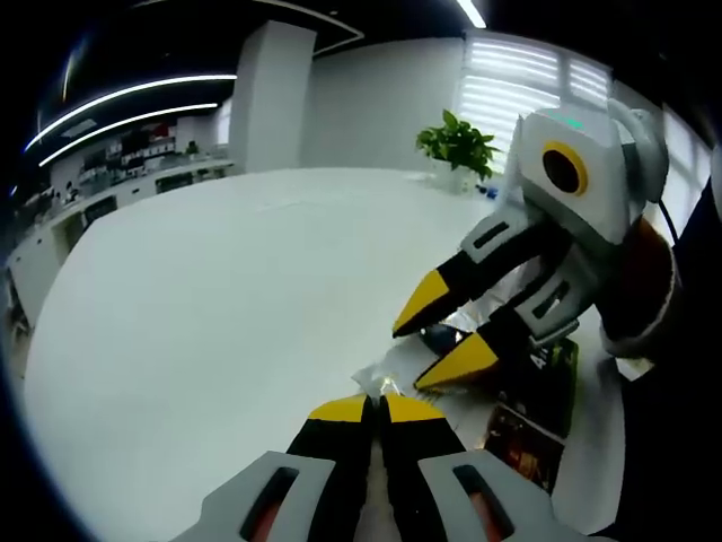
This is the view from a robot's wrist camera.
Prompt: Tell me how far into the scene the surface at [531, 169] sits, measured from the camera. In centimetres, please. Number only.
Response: 9.8

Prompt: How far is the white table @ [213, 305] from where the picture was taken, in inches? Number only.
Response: 6.6

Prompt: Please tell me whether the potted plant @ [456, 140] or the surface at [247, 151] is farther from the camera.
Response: surface at [247, 151]

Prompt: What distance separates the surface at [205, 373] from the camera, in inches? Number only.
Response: 4.6

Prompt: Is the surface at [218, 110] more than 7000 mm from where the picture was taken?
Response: no

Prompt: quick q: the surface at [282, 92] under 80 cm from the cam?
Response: no

